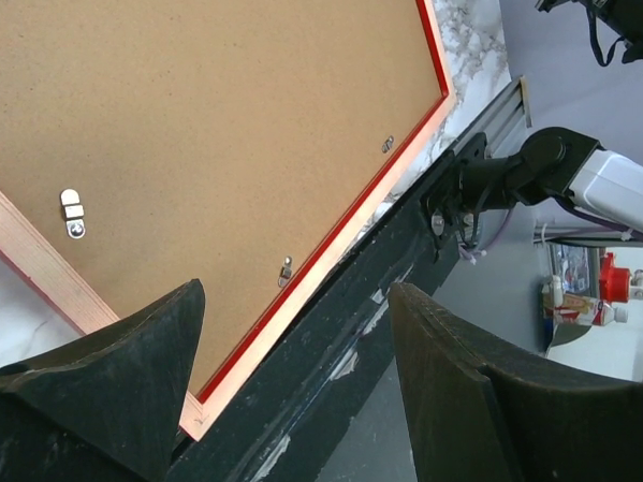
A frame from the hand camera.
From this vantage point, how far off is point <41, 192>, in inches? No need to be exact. approx. 7 in
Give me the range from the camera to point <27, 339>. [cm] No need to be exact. approx. 19 cm
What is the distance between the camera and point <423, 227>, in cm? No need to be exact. approx. 47 cm
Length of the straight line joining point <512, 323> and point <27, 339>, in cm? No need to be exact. approx. 72 cm
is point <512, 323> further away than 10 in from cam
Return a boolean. true
